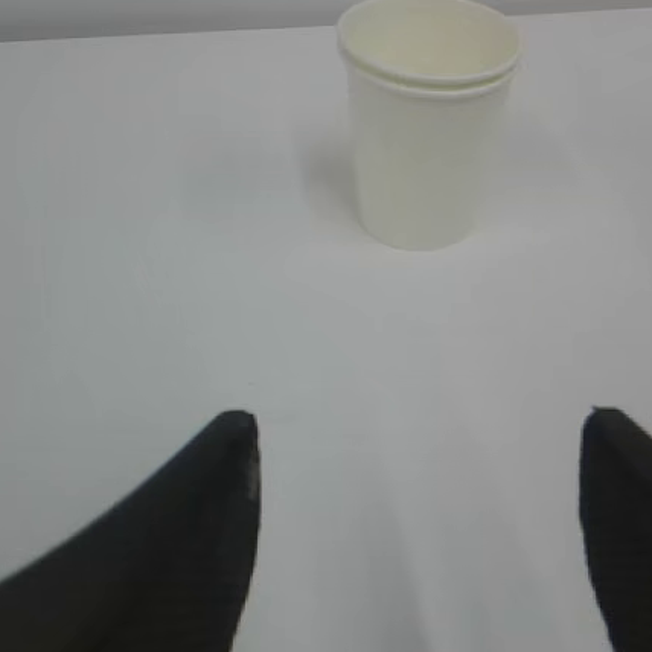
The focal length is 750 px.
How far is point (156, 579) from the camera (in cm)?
7.7
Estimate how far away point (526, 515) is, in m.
0.231
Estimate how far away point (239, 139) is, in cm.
38.2
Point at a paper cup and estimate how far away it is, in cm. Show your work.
Position in the image: (427, 118)
Endpoints: (349, 121), (501, 121)
Apparent size = 501 − 349 = 152 px
Real size ≈ 6.0 cm
Depth = focal length × real size / apparent size = 750 × 6.0 / 152 = 29.6 cm
